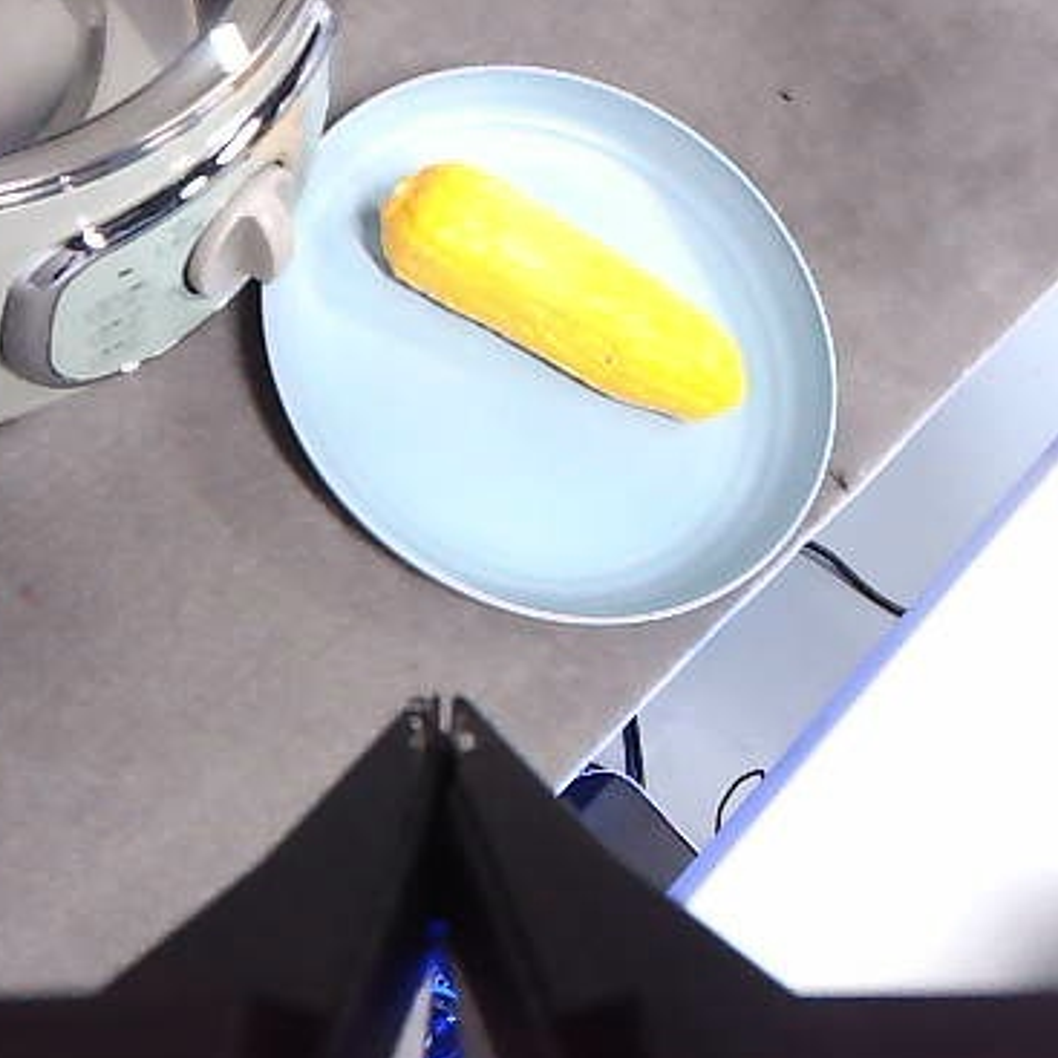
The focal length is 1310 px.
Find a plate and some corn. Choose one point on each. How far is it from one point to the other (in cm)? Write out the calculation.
Plate: at (554, 503), depth ≈ 42.2 cm
Corn: at (465, 237), depth ≈ 40.9 cm
Difference in the image plane ≈ 8.8 cm
Depth difference = 42.2 − 40.9 = 1.3 cm
Straight-line distance = √(difference in the image plane² + depth difference²) = √(8.8² + 1.3²) = 8.9 cm
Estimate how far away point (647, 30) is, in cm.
50.8
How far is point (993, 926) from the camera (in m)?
0.423
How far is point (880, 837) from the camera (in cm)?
42.2
